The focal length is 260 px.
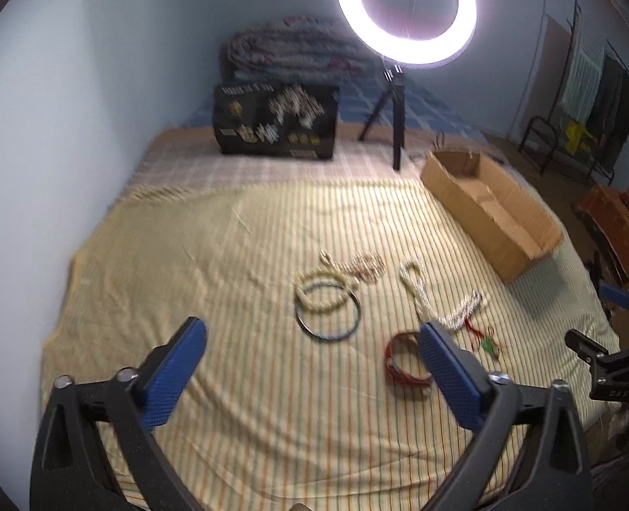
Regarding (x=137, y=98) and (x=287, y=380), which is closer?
(x=287, y=380)

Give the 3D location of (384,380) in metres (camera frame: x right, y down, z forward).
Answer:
(0.070, 0.125, 0.232)

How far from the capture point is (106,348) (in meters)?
0.217

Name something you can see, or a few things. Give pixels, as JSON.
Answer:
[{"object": "red bangles", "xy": [402, 361]}, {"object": "dark ring", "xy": [328, 310]}]

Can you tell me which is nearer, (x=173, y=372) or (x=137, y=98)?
(x=173, y=372)

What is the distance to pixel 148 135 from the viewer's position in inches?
18.59

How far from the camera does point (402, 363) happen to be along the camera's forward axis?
0.796 ft

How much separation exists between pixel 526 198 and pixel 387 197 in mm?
286

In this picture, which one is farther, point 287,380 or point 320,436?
point 287,380

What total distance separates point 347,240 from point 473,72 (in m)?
1.944

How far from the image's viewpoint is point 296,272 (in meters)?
0.307

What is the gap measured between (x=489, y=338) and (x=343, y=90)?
982 mm

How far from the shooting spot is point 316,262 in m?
0.319

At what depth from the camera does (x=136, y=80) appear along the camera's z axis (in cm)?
36.4

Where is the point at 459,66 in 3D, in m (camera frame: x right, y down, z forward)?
(1.029, -1.316, 1.251)

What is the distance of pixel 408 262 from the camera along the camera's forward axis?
320 mm

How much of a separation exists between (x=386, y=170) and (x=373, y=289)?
0.272 metres

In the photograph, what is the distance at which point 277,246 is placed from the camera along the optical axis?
0.330 m
